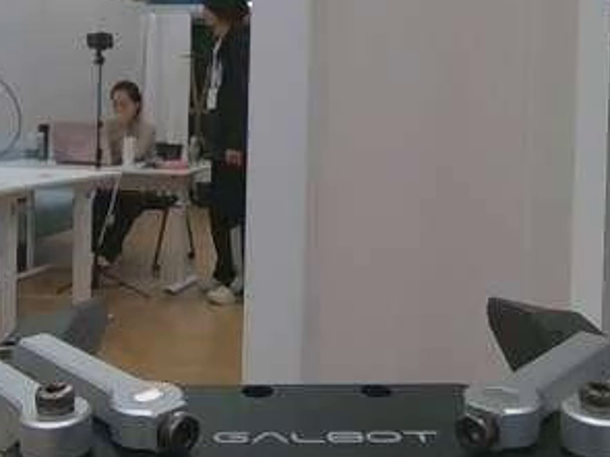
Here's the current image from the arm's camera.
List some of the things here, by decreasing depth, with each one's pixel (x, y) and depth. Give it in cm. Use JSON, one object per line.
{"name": "white table", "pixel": [182, 276], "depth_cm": 490.7}
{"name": "laptop", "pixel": [71, 143], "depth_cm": 454.9}

